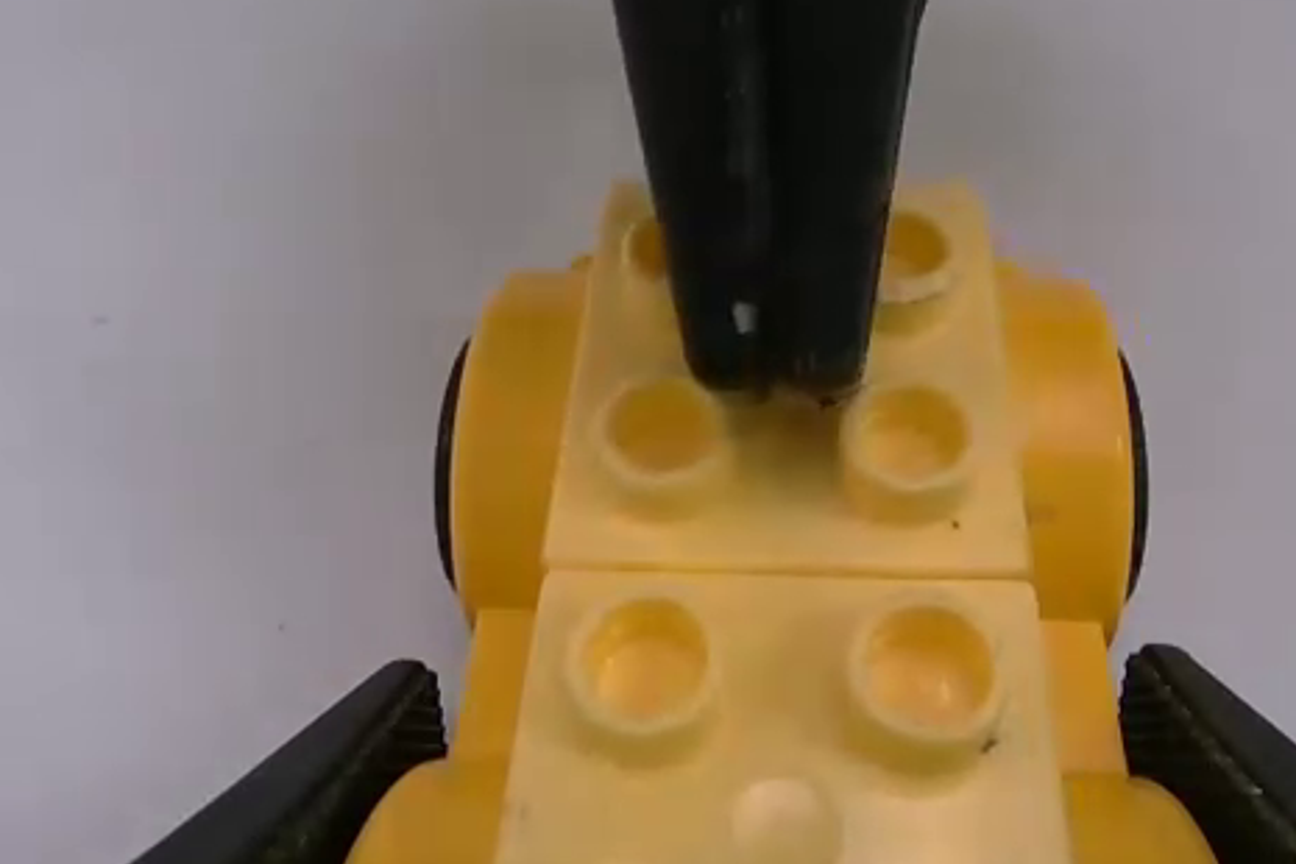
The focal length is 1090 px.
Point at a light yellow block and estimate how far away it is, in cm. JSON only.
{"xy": [778, 773], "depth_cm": 6.1}
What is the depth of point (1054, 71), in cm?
16.9
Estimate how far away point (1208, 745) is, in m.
0.073
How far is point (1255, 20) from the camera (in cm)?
17.8
